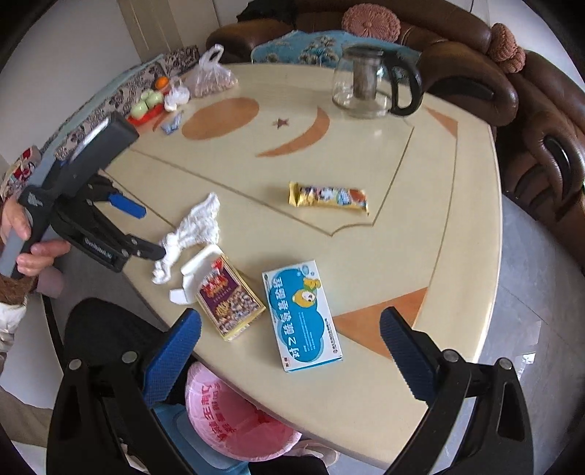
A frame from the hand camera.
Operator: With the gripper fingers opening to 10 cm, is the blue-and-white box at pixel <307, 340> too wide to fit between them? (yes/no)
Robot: no
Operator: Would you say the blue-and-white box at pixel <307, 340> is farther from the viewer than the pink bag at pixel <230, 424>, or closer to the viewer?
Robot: closer
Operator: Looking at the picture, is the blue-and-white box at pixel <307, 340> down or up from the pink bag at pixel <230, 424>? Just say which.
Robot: up
